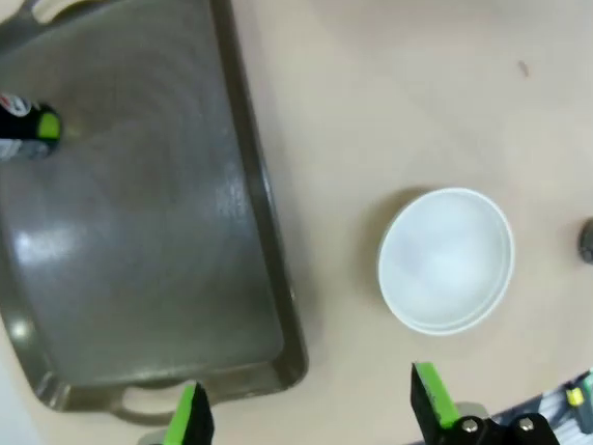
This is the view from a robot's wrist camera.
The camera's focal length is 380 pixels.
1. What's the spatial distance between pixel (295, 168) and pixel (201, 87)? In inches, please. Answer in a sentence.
The vector from pixel (295, 168) to pixel (201, 87) has a length of 4 inches.
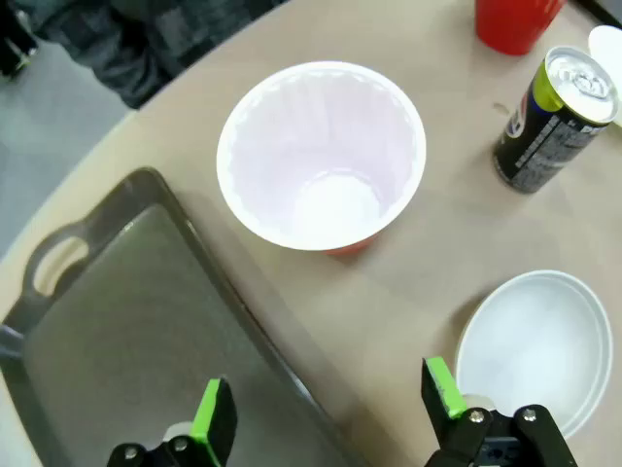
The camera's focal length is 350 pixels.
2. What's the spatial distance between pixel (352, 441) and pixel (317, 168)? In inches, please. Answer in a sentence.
The vector from pixel (352, 441) to pixel (317, 168) has a length of 8 inches.
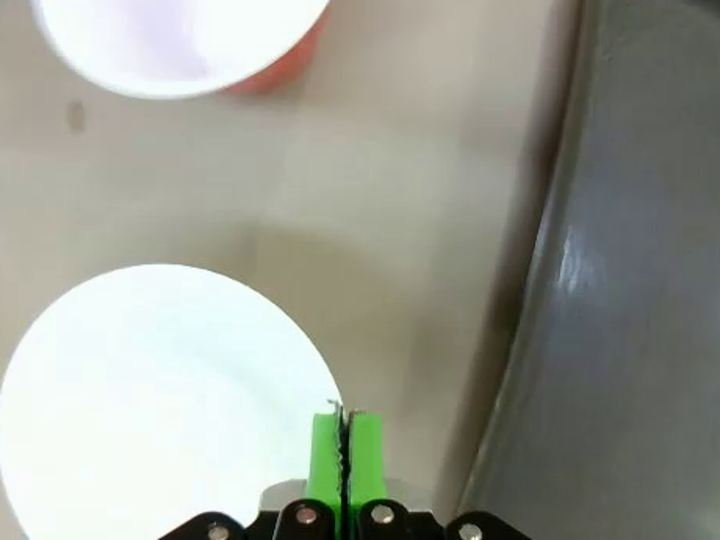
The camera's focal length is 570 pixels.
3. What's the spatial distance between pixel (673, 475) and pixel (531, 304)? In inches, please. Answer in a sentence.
The vector from pixel (673, 475) to pixel (531, 304) has a length of 6 inches.
